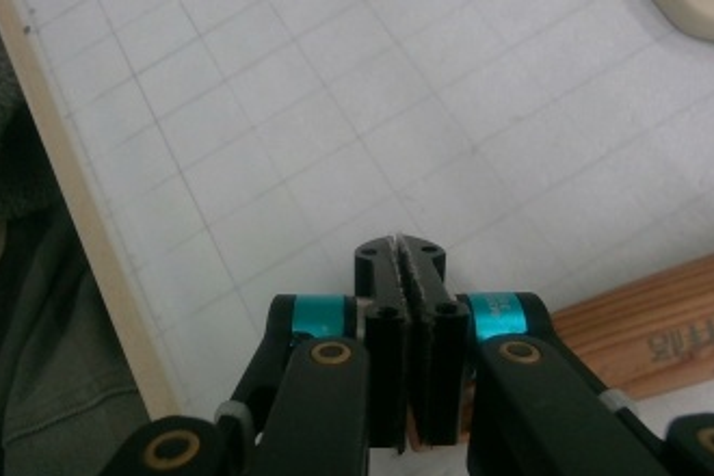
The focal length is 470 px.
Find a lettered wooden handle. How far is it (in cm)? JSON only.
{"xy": [704, 319], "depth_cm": 9.7}
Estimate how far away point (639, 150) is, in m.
0.115
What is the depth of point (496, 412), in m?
0.065
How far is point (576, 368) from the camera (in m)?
0.072
